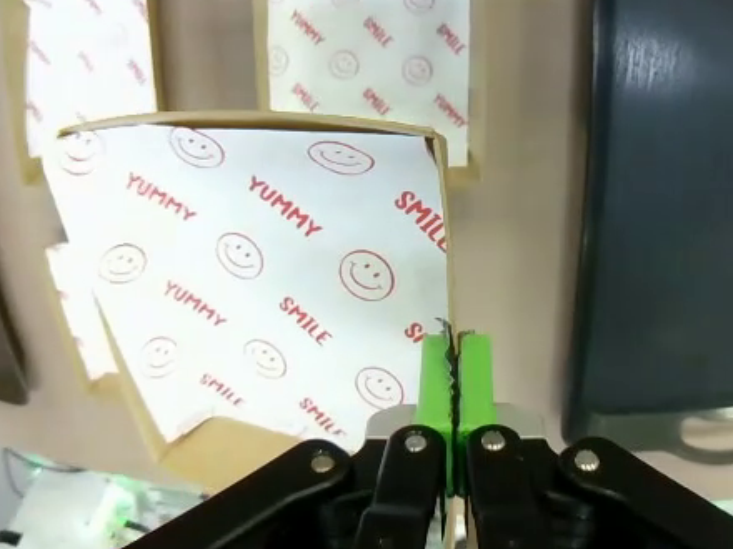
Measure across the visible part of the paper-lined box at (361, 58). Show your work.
True span ≈ 14.0 cm
Edges: (256, 60), (481, 57)
Apparent span = √((481 - 256)² + (60 - 57)²) = 225 px
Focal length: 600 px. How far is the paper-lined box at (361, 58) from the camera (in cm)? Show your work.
Depth = focal length × true span / apparent span = 600 × 14.0 / 225 = 37.3 cm
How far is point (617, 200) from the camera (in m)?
0.38
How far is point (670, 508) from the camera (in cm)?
8.4
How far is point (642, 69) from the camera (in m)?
0.35
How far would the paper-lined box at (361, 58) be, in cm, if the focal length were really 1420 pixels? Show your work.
Depth = focal length × true span / apparent span = 1420 × 14.0 / 225 = 88.4 cm
